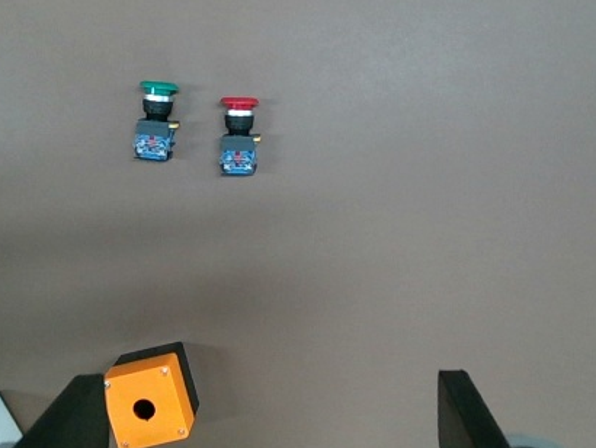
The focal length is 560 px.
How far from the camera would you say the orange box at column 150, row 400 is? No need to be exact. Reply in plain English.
Maybe 0.58 m.
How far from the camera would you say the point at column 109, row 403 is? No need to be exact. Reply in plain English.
Maybe 0.57 m.
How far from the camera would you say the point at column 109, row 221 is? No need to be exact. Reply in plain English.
Maybe 0.60 m.
